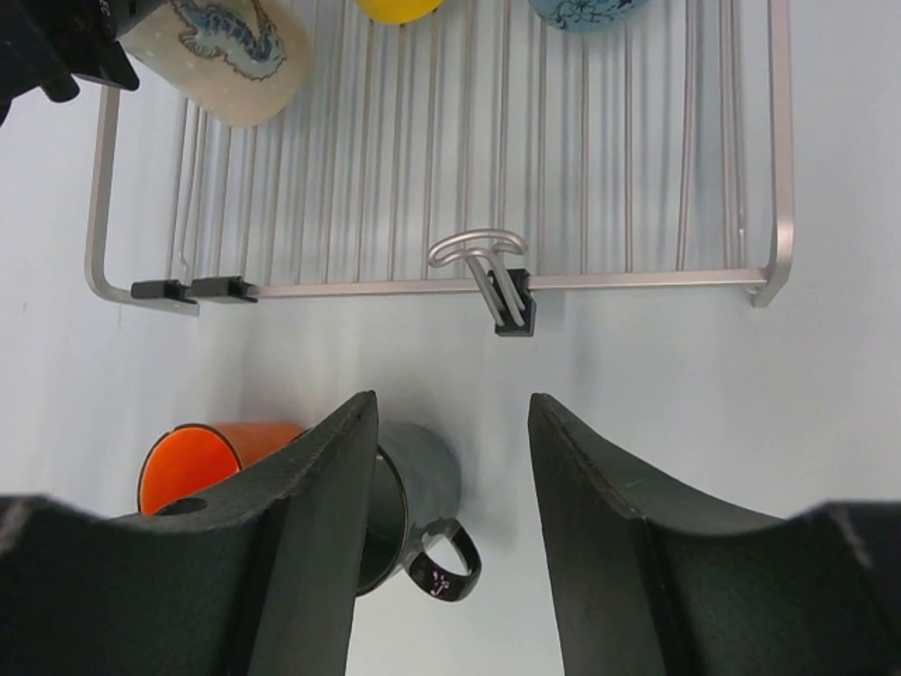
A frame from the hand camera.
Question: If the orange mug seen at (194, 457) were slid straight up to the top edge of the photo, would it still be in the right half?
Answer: No

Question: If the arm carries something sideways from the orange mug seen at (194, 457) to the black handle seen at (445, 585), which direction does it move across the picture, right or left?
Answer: Right

